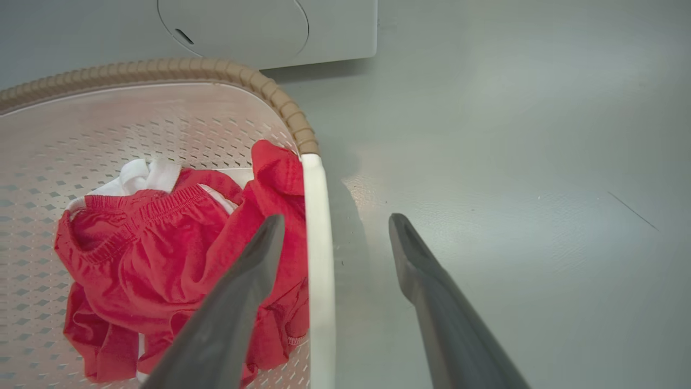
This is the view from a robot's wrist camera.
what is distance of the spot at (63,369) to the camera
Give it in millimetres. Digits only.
204
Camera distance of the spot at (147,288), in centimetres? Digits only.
18.7
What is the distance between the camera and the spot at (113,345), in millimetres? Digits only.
205
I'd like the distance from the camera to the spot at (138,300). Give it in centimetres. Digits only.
18.4
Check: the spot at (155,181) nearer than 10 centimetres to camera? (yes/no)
no
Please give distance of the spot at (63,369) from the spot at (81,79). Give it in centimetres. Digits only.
22.5
